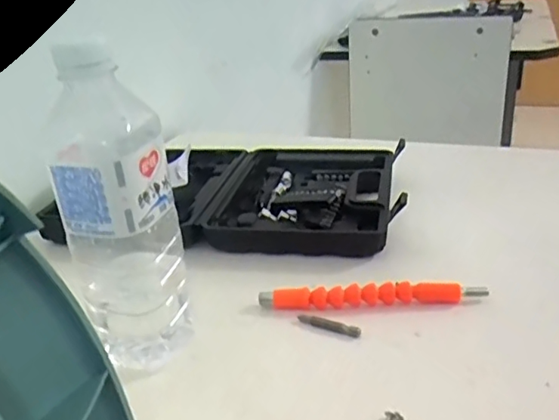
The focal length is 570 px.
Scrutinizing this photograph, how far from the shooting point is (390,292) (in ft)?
1.390

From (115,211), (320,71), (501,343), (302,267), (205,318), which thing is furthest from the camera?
(320,71)

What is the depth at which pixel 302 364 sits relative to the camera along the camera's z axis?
1.241ft

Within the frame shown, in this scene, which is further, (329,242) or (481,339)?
(329,242)

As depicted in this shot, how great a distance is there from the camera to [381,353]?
38.1 cm

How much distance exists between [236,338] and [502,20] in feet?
3.311

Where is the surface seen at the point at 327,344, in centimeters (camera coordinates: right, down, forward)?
(3.3, 9.3, 39.3)

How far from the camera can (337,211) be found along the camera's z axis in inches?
21.15

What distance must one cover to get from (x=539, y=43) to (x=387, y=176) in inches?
34.78

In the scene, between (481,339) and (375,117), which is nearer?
(481,339)

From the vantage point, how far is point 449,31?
48.86 inches

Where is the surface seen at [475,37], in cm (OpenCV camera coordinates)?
(42.1, -37.0, 121.9)

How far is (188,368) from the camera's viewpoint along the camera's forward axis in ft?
1.270

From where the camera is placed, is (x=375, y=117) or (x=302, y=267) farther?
(x=375, y=117)

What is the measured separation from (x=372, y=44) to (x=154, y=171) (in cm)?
111.3

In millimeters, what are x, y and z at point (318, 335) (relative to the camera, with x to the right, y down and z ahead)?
(28, 89, 403)

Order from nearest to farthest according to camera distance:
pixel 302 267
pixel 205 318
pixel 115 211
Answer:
pixel 115 211
pixel 205 318
pixel 302 267

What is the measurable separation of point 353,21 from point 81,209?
114.1 cm

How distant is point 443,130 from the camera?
144.3cm

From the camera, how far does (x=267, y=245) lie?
0.503m

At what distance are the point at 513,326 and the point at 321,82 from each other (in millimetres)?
1106

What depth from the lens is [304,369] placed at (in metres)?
0.374

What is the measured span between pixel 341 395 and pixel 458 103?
1156 mm
